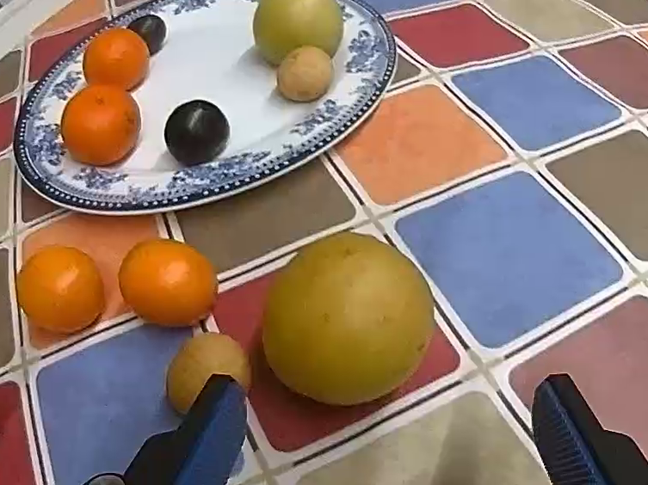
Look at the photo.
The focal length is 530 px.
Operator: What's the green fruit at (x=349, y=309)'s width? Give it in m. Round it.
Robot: 0.05 meters.
